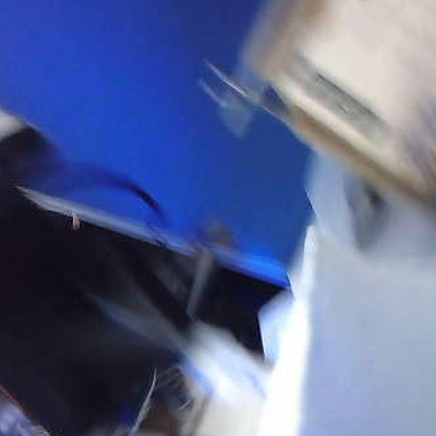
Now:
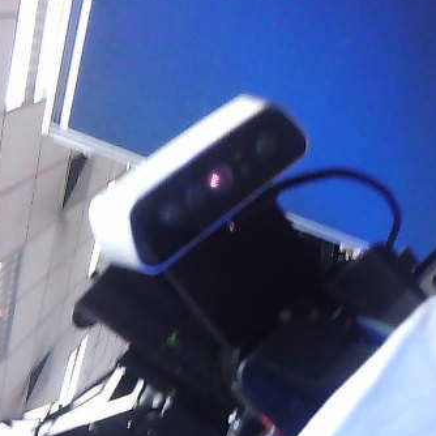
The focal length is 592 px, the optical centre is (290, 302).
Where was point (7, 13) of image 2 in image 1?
out of view
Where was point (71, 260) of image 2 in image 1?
out of view
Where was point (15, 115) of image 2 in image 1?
out of view
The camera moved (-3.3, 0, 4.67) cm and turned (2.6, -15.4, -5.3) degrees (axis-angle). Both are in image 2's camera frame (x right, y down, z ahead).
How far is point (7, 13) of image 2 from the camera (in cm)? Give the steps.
Same point in image 1: out of view, so can't triangulate
Depth ≈ 337.6 cm
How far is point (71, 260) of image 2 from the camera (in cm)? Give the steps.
Same point in image 1: out of view, so can't triangulate
Depth ≈ 556.2 cm
